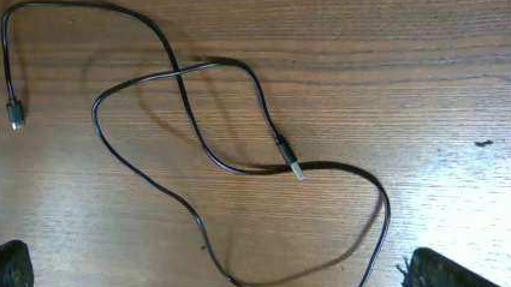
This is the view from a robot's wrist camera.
remaining stroke from the jaw tips to the small plug seen at 16,114:
210 mm
the small plug seen at 16,114 sideways distance from gripper:
left by 165 mm
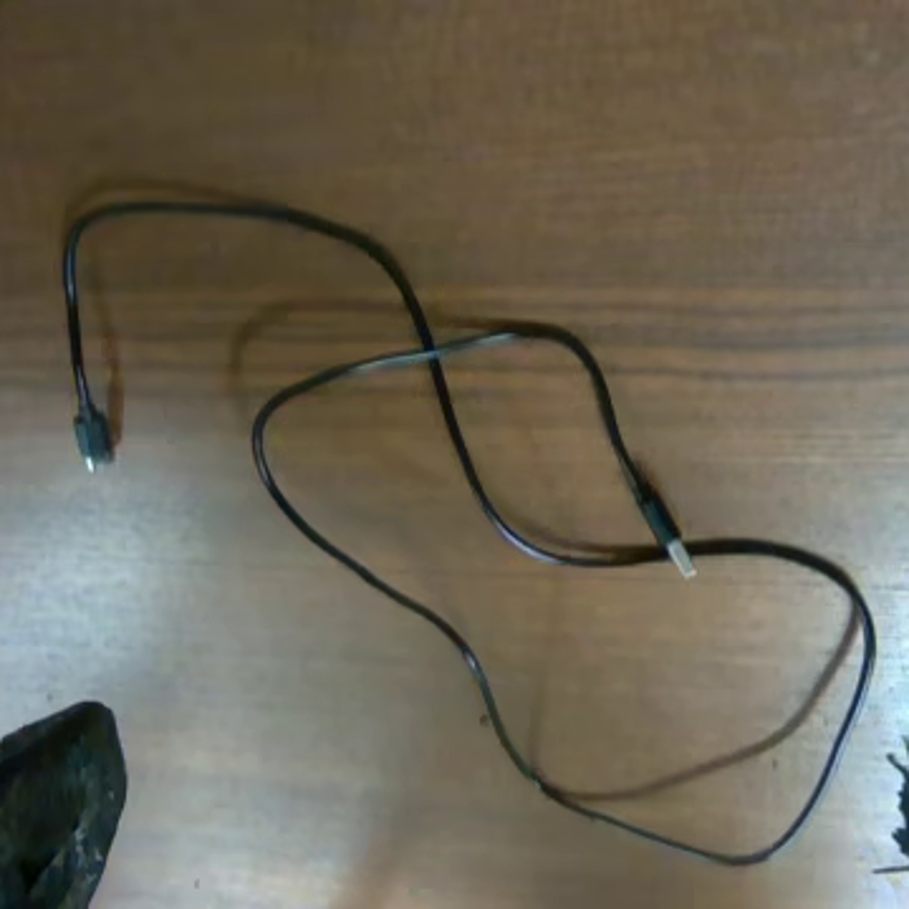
remaining stroke from the jaw tips to the small plug seen at 94,443:
212 mm
the small plug seen at 94,443 sideways distance from gripper:
left by 165 mm
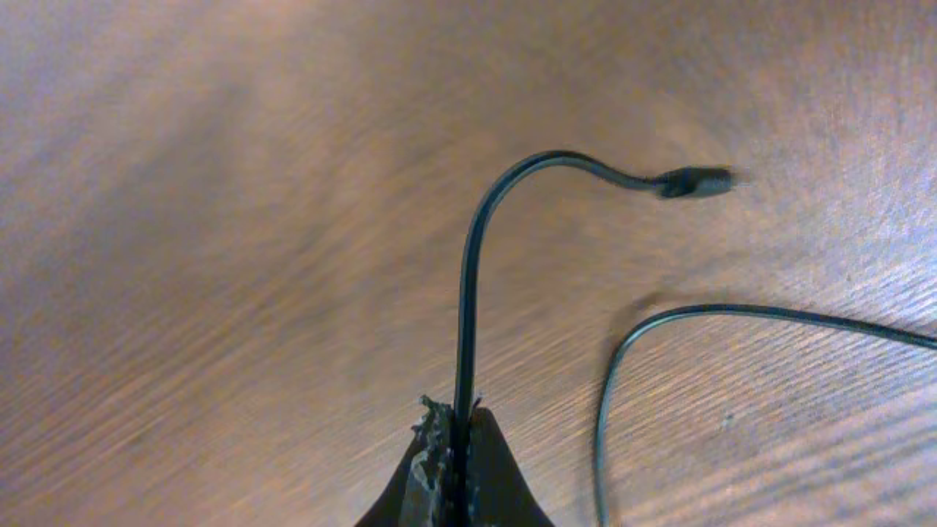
remaining stroke from the jaw tips to the small plug:
87 mm
the small plug sideways distance from gripper:
right by 76 mm
